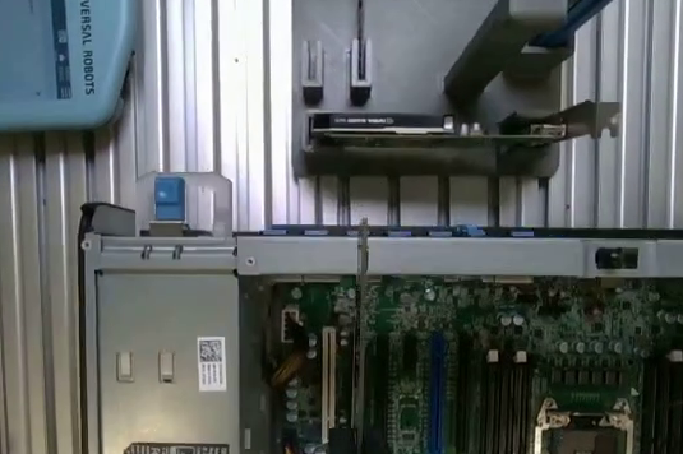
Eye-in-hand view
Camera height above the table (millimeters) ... 396
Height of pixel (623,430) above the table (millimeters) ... 17
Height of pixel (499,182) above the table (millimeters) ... 0
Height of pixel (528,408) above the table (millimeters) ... 19
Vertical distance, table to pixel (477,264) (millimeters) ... 169
